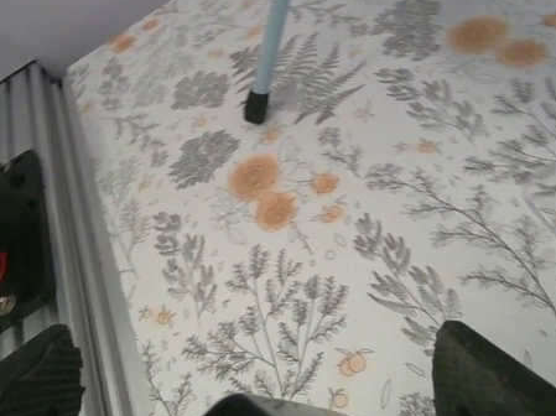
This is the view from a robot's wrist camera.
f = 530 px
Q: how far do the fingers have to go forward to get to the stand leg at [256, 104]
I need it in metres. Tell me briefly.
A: Roughly 0.326 meters ahead of the tips.
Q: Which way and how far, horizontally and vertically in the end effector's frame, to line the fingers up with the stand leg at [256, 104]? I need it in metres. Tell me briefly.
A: Move the gripper 0.005 meters left and 0.062 meters down.
